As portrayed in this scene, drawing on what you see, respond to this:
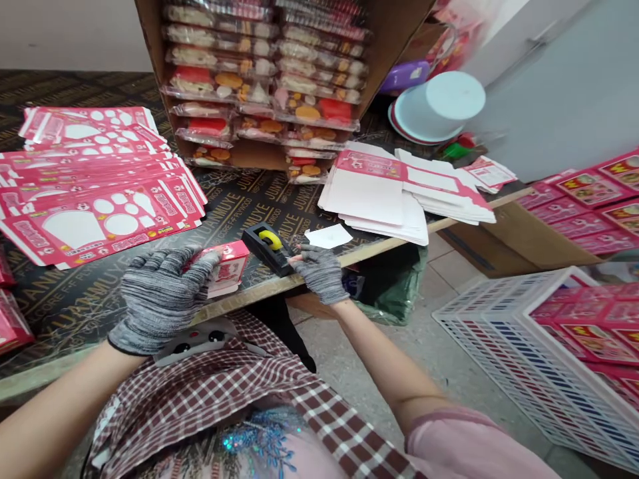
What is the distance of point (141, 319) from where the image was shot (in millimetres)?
162

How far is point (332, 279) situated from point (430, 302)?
4.434 ft

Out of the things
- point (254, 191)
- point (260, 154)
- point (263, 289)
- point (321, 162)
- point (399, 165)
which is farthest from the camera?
point (399, 165)

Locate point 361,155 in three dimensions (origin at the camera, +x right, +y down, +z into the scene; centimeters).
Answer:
(12.6, -35.6, 73.5)

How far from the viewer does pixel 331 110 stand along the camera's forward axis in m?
0.488

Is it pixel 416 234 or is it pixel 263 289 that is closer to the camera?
pixel 263 289

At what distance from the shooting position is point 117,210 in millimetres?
335

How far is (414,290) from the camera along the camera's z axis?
735 mm

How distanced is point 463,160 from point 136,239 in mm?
1259

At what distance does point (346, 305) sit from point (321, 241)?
0.755 feet

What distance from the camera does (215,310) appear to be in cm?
34.5

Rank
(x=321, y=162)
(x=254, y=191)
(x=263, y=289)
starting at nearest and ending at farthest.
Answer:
(x=263, y=289), (x=254, y=191), (x=321, y=162)

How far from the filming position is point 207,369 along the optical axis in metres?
0.300

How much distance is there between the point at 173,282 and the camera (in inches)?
6.35

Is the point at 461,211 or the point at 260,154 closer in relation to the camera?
the point at 260,154

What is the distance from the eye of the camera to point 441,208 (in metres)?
0.750

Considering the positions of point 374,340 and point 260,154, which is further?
point 260,154

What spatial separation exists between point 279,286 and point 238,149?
1.731 feet

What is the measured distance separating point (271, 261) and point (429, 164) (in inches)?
29.10

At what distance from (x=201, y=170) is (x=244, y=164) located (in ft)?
0.403

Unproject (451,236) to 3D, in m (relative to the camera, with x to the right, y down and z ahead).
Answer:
(0.843, -0.030, 1.708)

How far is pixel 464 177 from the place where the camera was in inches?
36.84

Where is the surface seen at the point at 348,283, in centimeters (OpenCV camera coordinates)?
(11.4, 25.3, 99.3)
